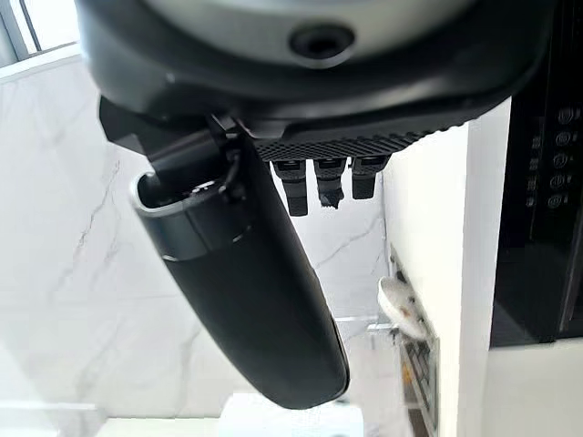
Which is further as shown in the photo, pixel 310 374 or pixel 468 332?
pixel 468 332

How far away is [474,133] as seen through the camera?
0.276 m

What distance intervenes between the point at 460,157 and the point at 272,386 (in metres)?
0.312

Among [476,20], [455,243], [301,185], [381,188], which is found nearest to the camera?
[476,20]

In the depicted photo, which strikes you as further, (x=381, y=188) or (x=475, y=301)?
(x=381, y=188)

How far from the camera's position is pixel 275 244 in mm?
66

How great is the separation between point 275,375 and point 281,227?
4.3 centimetres

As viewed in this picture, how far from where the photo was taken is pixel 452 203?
1.071ft

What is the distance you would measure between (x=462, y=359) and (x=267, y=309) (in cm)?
41.9

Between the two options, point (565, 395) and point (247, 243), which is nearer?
point (247, 243)

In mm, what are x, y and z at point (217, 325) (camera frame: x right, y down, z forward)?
(-18, 25, 70)

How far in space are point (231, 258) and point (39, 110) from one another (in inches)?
42.65

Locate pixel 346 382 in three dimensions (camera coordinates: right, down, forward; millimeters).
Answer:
(21, 57, 101)

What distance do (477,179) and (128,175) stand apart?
87.9cm

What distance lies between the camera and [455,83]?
0.048 meters

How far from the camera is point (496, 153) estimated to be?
0.278 meters

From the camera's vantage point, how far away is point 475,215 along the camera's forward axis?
0.304 meters

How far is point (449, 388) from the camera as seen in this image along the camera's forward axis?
0.420 meters

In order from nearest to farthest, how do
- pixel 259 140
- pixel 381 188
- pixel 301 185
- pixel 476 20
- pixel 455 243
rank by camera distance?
1. pixel 476 20
2. pixel 259 140
3. pixel 301 185
4. pixel 455 243
5. pixel 381 188

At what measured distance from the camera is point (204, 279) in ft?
0.210

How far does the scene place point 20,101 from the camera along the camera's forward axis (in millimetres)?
793

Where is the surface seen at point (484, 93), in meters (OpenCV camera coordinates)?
(0.035, -0.024, 0.049)

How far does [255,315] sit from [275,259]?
0.015 m
